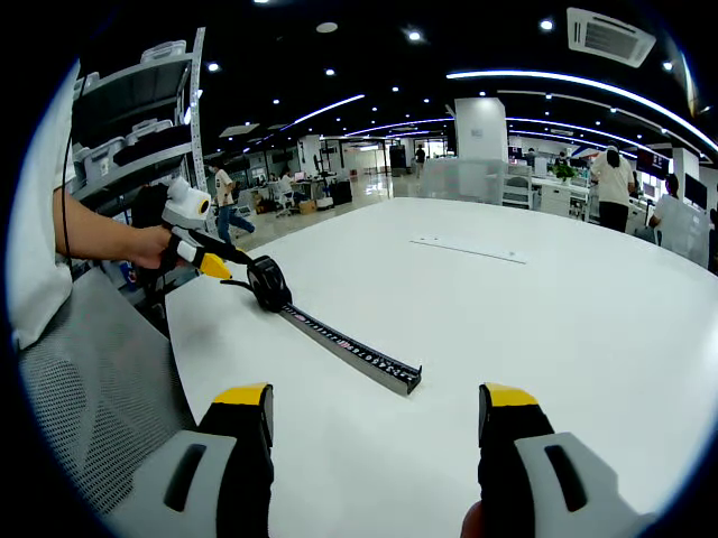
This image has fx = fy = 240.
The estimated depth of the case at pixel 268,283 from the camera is 35.9 cm.
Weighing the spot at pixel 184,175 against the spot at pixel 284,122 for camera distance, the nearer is the spot at pixel 184,175.
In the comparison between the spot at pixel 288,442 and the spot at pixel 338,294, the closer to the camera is the spot at pixel 288,442.
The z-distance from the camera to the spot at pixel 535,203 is 254.7 cm.
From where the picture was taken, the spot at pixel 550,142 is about 443.6 cm away.
